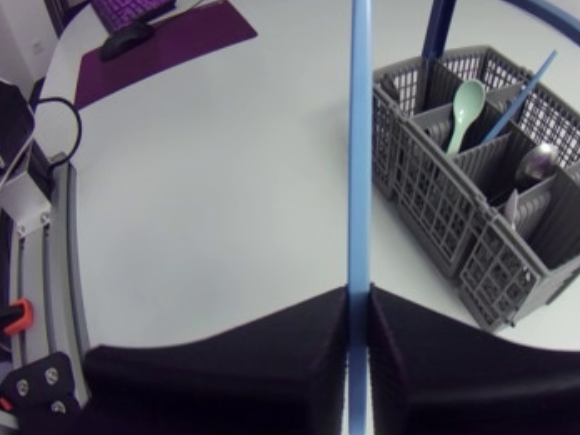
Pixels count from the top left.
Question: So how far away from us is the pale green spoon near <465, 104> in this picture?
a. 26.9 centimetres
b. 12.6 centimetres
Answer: a

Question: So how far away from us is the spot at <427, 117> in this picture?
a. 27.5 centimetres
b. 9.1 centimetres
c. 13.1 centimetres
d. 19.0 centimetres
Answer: a

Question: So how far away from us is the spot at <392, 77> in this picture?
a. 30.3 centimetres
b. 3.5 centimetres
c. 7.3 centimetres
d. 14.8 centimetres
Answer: a

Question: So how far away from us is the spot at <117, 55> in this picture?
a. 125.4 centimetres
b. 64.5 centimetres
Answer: b

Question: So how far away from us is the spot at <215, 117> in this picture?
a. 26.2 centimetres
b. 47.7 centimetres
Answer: b

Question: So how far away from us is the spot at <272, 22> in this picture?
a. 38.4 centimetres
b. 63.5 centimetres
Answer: b

